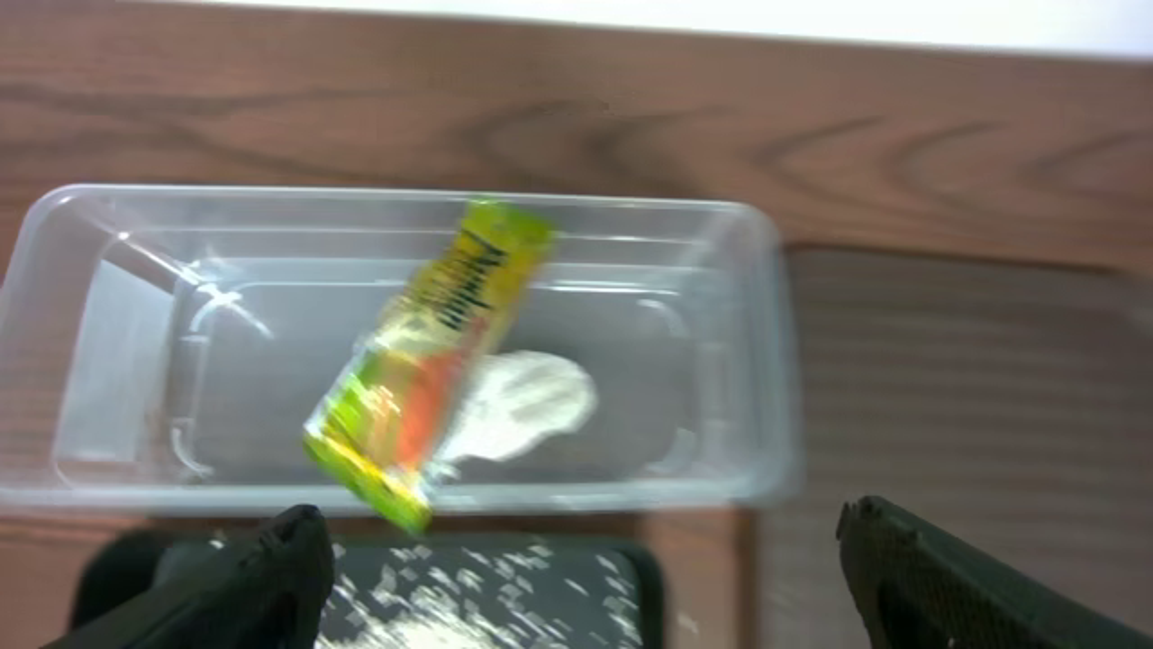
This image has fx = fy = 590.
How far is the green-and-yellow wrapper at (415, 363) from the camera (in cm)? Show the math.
True span: about 13.4 cm
Edge pixels: (357, 493), (489, 200)
Apparent span = sqrt((489 - 357)^2 + (493 - 200)^2) = 321 px
Distance = focal length * true span / apparent span = 590 * 13.4 / 321 = 24.6 cm
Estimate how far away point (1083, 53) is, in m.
0.447
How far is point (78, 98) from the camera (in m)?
0.377
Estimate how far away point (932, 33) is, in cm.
42.8
